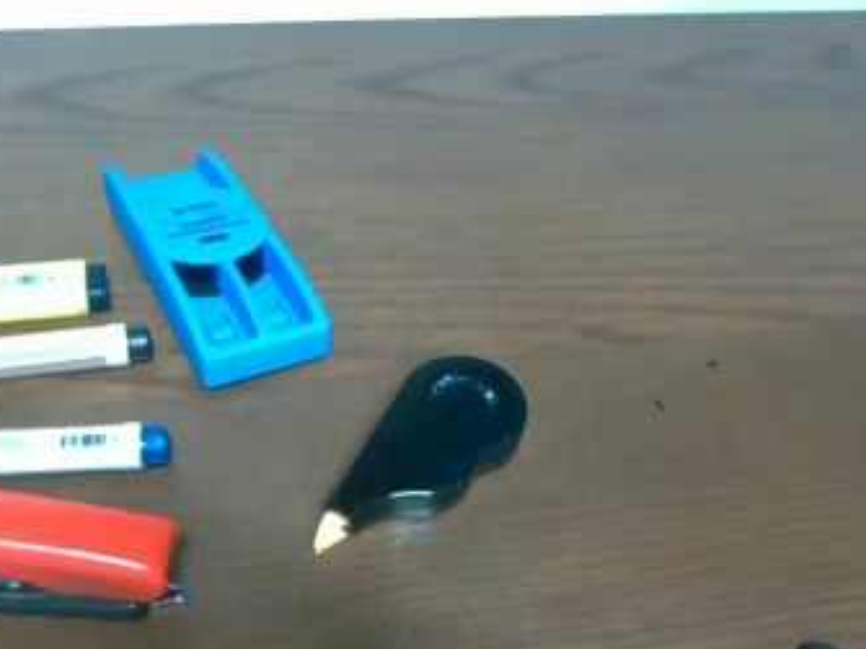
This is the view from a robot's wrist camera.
Q: Before the grasp: does the blue case at pixel (223, 270) fit within a 20 millimetres grip aperture? Yes or no?
A: No.
Q: What's the depth of the blue case at pixel (223, 270) in this frame, in millimetres? Just the number.
A: 333
Q: How far does the camera sit from the blue-capped marker at pixel (130, 446), in millimetres? Just the number.
A: 280
